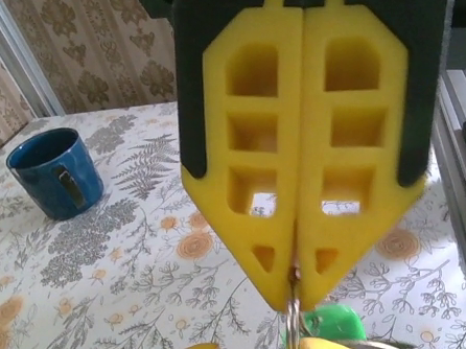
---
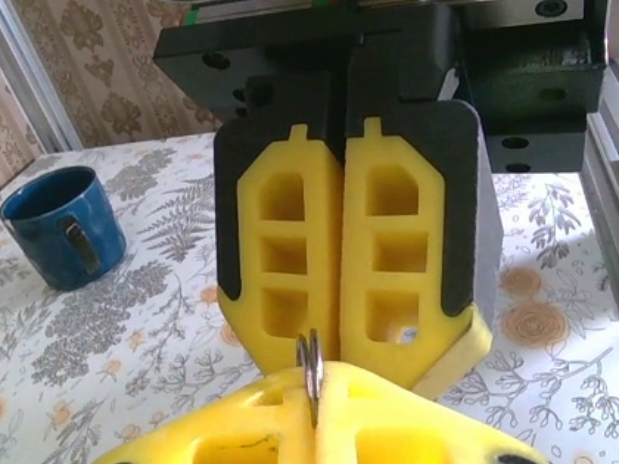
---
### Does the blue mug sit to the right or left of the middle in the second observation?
Left

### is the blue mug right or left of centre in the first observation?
Left

